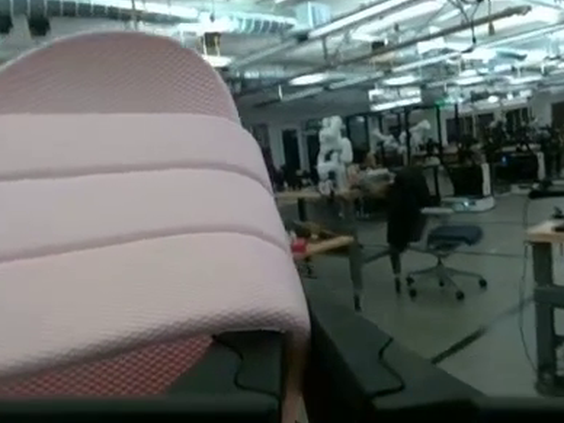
range to point <237, 6>:
4.57 m
point <138, 297> distance from lens:
0.08 m
point <420, 212> depth from viewpoint:
3.94 m
true distance point <420, 212> to point <265, 25>:
2.45 m
